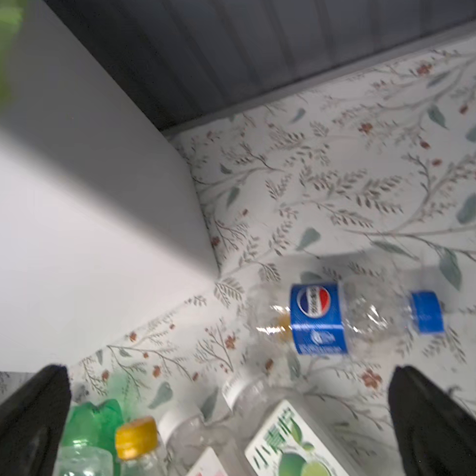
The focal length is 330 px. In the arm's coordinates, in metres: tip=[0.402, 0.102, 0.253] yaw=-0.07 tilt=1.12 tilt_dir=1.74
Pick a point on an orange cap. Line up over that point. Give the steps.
Orange cap: pixel (137, 434)
Spot straight below the gripper: (356, 415)
Offset right in the picture: about -0.141 m
Offset up in the picture: about -0.010 m
Picture right, in the arm's axes = (cos(yaw), sin(yaw)) = (cos(-0.07), sin(-0.07)) = (0.998, -0.070)
Picture up, in the arm's axes = (-sin(yaw), cos(yaw)) = (0.070, 0.998)
Move = offset right * picture right + offset up * picture up = -0.141 * (0.998, -0.070) + (-0.010) * (0.070, 0.998) = (-0.141, 0.000) m
Goal = tip + move = (0.402, 0.102) + (-0.141, 0.000) = (0.261, 0.102) m
Distance to move = sqrt((-0.141)^2 + 0.000^2) = 0.141 m
Lined up before moving (within 0.02 m)? 0.141 >= 0.02, so no
